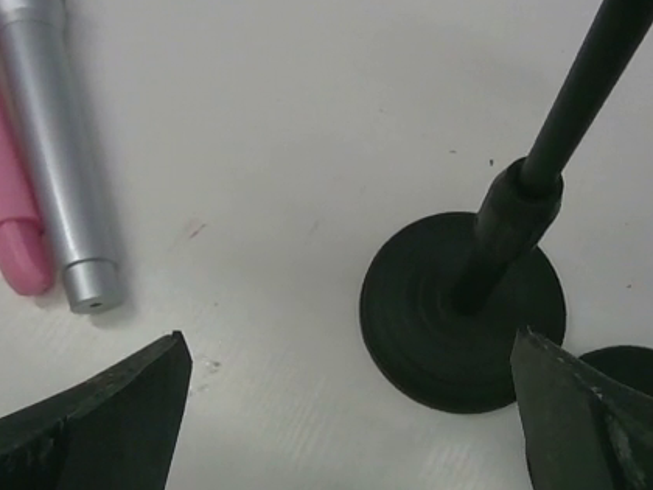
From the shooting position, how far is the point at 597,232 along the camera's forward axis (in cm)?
34.2

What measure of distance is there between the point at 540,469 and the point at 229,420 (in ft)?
0.699

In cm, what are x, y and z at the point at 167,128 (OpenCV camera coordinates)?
(-9.5, -7.0, 37.8)

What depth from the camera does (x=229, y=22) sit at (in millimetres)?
407

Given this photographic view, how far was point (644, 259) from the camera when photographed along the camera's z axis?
1.097ft

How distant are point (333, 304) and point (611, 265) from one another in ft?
0.522

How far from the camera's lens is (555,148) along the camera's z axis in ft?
0.543

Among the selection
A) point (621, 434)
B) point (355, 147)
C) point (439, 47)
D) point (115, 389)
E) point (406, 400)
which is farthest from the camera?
point (439, 47)

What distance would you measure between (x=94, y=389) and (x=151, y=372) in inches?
0.71

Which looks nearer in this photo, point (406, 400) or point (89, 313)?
point (406, 400)

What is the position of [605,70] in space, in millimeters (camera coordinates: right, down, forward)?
(63, -39, 134)

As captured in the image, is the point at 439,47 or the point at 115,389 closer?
the point at 115,389

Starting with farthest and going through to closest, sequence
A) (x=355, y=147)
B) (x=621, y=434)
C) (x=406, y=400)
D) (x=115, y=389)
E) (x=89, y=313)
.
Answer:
1. (x=355, y=147)
2. (x=89, y=313)
3. (x=406, y=400)
4. (x=115, y=389)
5. (x=621, y=434)

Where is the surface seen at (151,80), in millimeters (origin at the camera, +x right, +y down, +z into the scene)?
(-108, -102, 391)

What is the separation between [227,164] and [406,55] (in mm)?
134

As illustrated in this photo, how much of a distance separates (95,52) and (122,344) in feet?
0.632

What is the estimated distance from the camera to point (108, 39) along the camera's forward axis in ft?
1.327

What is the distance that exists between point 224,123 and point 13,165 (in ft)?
0.384

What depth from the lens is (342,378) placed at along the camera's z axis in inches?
12.46

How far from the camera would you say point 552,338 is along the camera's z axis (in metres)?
0.306

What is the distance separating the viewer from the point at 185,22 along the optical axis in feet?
1.338

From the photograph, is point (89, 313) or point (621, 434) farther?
point (89, 313)

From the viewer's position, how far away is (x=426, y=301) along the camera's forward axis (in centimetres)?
31.6
